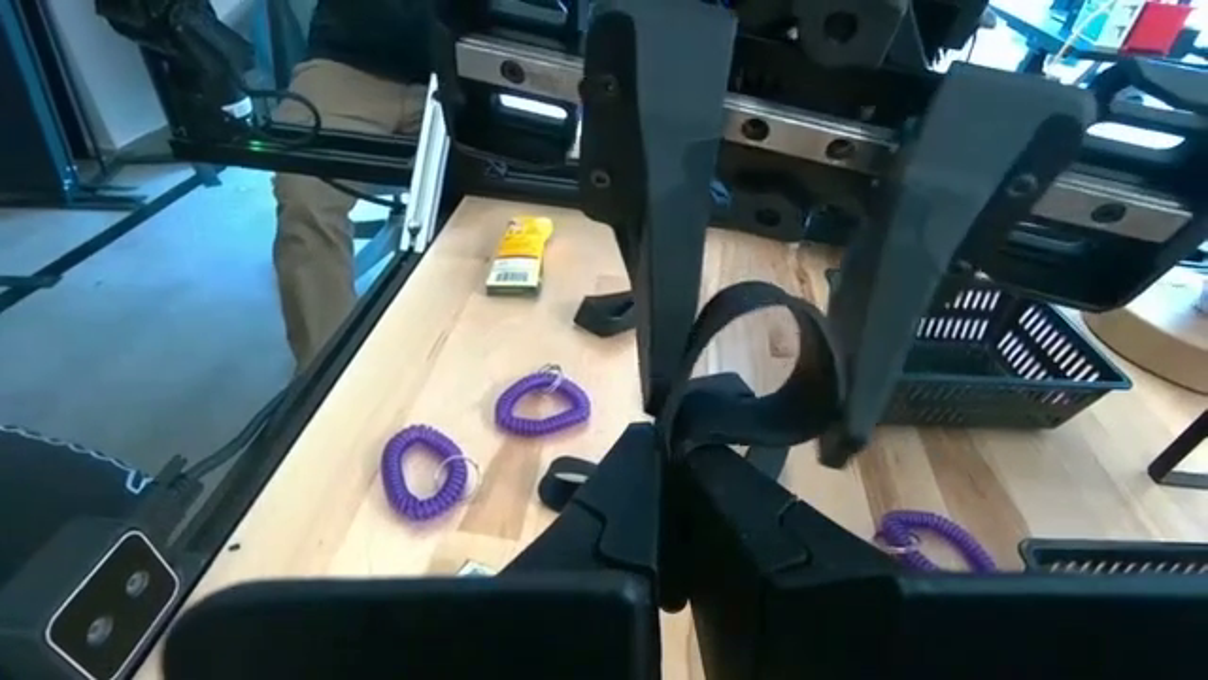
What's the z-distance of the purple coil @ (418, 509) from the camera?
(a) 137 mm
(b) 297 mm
b
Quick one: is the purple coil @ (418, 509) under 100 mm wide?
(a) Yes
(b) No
a
